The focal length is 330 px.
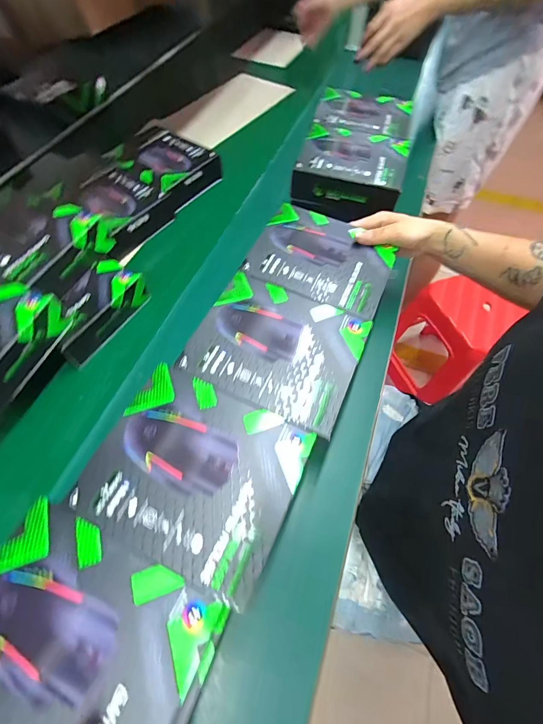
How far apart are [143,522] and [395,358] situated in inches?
40.25

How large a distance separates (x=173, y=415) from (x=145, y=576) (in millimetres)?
134

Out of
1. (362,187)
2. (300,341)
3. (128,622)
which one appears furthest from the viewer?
(362,187)

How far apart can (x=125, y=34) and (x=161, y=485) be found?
1453mm

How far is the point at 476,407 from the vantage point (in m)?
0.281

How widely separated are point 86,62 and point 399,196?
1334mm

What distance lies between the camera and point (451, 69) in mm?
690

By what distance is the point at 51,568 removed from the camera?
0.861 ft

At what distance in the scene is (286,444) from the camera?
316 mm

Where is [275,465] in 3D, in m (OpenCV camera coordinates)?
(0.003, 0.098, 0.311)

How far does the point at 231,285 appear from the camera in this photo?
0.412m

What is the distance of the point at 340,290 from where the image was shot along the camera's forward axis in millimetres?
414

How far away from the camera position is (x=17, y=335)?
38.6cm

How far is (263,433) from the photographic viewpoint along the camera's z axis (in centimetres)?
32.3

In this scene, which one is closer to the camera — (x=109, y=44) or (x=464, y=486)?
(x=464, y=486)

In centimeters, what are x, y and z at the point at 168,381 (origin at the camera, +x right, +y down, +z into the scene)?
(-10.8, 2.0, 34.3)

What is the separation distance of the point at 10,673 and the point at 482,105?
110.7 centimetres

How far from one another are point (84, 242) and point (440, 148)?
31.87 inches

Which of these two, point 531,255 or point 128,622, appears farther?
point 531,255

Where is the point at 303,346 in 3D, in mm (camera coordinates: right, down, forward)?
(37, -18, 375)

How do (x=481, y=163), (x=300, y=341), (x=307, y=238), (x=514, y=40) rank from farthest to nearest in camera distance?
(x=481, y=163), (x=514, y=40), (x=307, y=238), (x=300, y=341)

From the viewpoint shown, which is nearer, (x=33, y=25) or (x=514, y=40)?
(x=514, y=40)

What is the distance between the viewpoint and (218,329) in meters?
0.376
